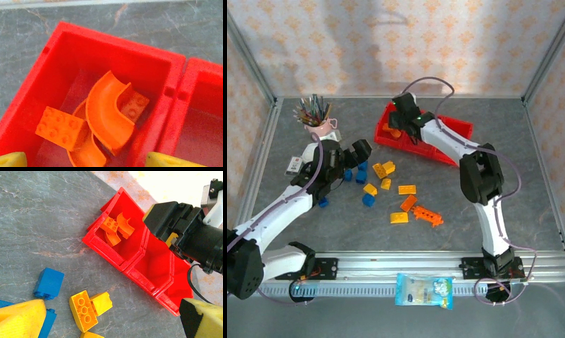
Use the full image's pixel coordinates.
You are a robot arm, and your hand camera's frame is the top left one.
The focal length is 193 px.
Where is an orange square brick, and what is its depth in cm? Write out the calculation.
Pixel: (60, 127)
Endpoints: (53, 142), (66, 113)
Size in pixels = sqrt((66 - 53)**2 + (142 - 113)**2) = 32 px
Physical size ~ 3.1 cm
Distance from the camera = focal length * physical size / size in pixels = 193 * 3.1 / 32 = 18.7 cm
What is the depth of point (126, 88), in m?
0.19
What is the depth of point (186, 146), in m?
0.20
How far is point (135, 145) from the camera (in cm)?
17.5
